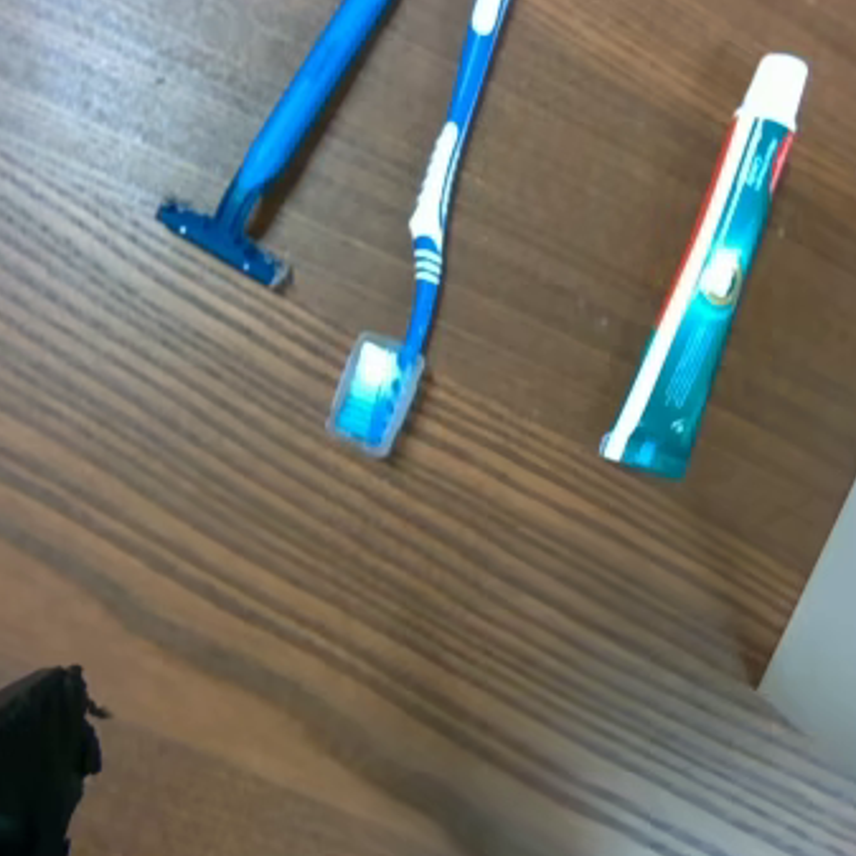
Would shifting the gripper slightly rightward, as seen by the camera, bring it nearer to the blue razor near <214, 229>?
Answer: No.
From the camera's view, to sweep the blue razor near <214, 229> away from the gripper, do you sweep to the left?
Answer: Yes.
